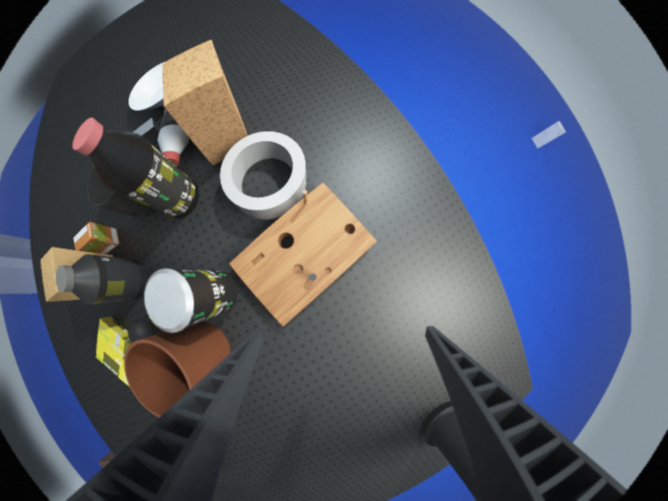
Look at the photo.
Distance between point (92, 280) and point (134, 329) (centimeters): 10 cm
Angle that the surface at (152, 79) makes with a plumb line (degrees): 41 deg
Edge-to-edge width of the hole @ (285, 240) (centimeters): 2 cm
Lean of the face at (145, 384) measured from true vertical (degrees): 2 deg
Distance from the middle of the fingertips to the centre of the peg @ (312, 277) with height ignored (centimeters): 3 cm
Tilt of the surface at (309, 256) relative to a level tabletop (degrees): 0 deg
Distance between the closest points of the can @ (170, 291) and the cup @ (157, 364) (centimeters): 2 cm
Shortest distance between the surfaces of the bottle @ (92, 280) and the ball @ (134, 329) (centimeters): 3 cm
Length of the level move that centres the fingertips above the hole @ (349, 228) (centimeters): 9 cm
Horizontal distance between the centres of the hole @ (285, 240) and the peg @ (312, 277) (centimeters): 5 cm
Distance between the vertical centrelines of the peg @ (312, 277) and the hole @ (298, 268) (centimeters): 2 cm
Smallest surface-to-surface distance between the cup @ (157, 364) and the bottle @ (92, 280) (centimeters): 9 cm
